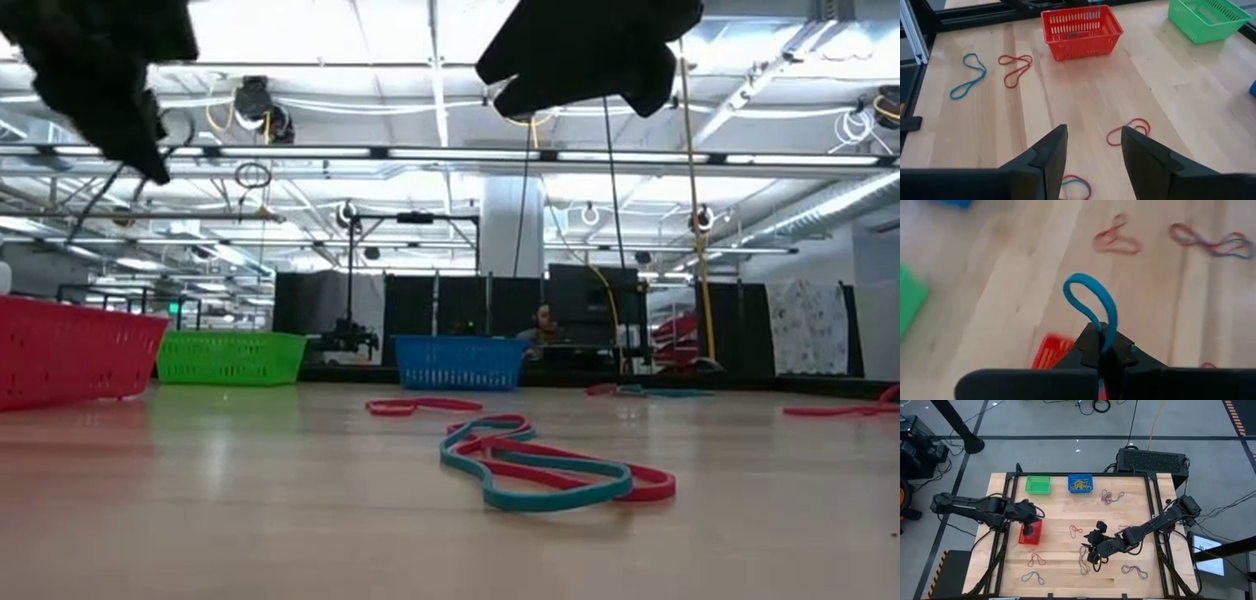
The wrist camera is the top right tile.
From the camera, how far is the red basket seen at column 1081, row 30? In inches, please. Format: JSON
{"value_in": 17.2}
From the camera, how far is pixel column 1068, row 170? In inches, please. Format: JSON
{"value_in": 10.0}
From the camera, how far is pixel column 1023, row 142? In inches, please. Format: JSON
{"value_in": 10.9}
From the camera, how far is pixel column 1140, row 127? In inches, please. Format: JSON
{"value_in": 11.5}
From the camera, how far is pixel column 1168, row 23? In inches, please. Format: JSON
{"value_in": 18.3}
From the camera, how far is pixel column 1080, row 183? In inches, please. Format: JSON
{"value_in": 9.6}
